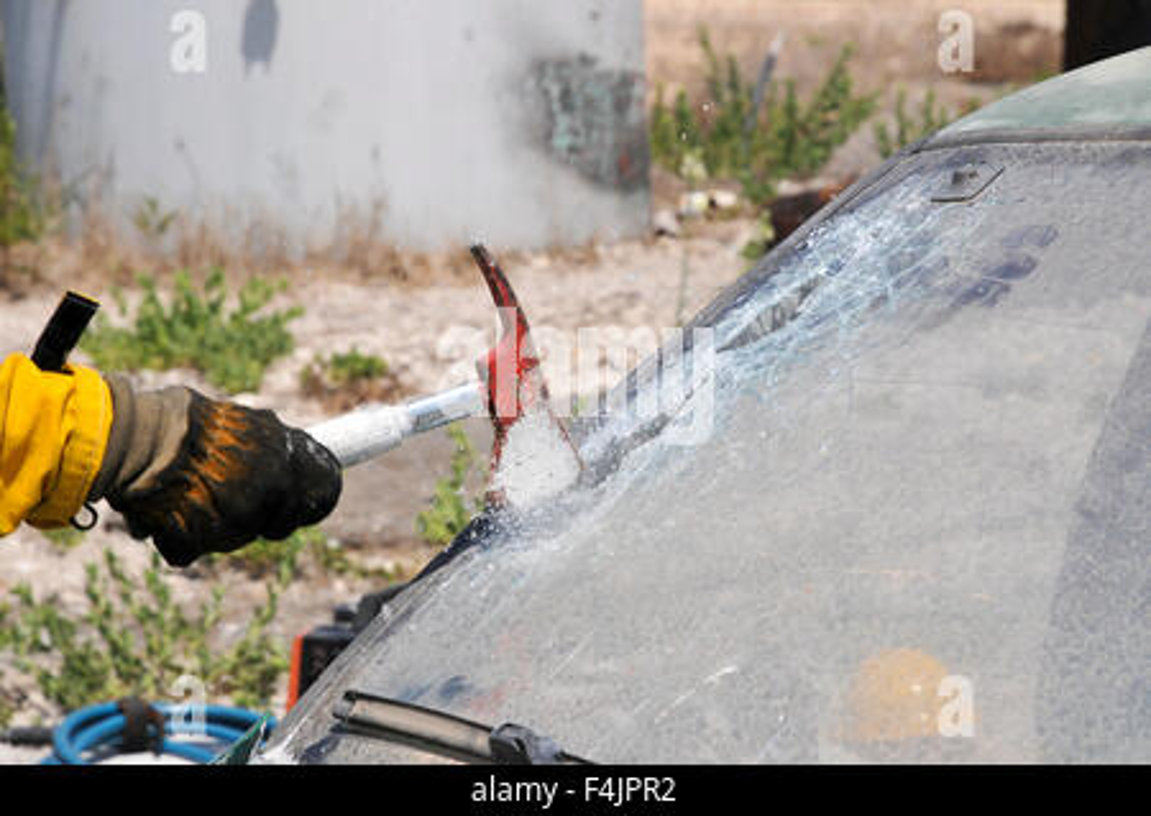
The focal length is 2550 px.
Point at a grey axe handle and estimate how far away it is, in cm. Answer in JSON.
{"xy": [395, 423], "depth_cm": 235.8}
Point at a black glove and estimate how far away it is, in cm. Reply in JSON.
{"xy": [211, 471], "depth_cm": 228.9}
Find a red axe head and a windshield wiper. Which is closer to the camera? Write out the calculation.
Red axe head: pixel (512, 372), depth ≈ 220.5 cm
Windshield wiper: pixel (446, 732), depth ≈ 188.2 cm
Depths: 188.2 < 220.5
Closer to the camera: windshield wiper
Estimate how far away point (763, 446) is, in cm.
205.8
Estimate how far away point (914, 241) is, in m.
2.196
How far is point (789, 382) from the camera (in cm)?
211.9
